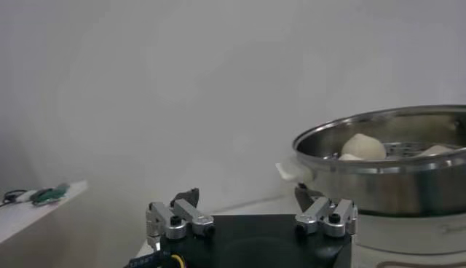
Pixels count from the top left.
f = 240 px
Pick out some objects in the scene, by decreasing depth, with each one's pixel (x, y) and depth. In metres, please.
- white steamed bun: [436, 149]; 0.378 m
- stainless steel steamer pot: [423, 174]; 0.257 m

